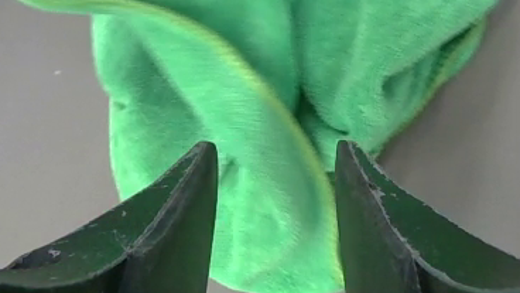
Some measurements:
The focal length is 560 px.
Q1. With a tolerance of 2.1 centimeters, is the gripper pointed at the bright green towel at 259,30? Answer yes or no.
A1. No.

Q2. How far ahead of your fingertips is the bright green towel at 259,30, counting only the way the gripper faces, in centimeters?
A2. ~7.8 centimeters.

